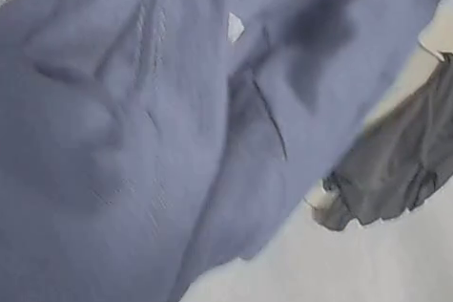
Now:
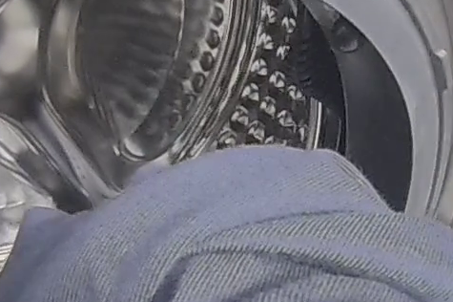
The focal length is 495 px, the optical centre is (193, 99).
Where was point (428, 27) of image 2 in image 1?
out of view
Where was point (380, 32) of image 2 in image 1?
out of view
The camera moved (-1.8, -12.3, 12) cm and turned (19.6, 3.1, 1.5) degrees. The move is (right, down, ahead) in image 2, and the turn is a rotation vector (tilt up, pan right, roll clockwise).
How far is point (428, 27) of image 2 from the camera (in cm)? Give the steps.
In image 1: out of view, so can't triangulate
Depth ≈ 15.6 cm
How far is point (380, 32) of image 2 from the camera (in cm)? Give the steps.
In image 1: out of view, so can't triangulate
Depth ≈ 14.3 cm
